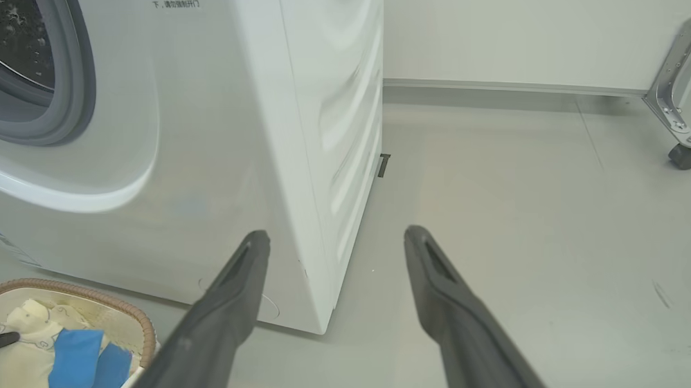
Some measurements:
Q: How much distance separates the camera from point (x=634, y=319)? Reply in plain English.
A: Around 0.475 meters.
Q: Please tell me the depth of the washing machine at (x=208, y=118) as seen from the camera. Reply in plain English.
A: I'd estimate 0.230 meters.
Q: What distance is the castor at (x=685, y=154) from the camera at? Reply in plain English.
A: Depth: 0.673 meters.
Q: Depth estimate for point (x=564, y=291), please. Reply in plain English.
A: I'd estimate 0.513 meters.
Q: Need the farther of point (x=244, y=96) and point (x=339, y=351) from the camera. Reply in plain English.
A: My answer is point (x=339, y=351).
